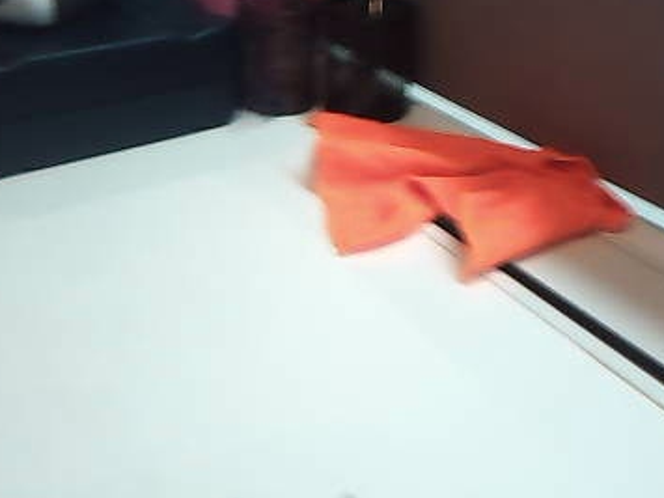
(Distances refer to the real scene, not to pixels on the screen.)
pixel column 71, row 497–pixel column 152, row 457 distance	3.8 cm
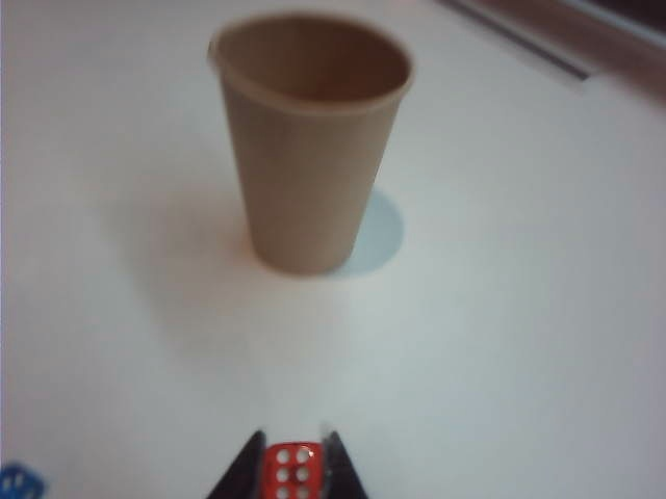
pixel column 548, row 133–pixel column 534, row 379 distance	19.7 cm
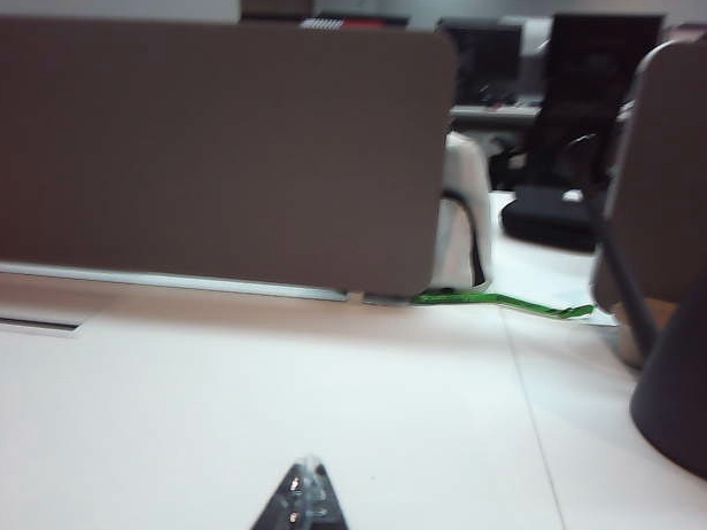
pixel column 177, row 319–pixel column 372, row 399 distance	28.3 cm
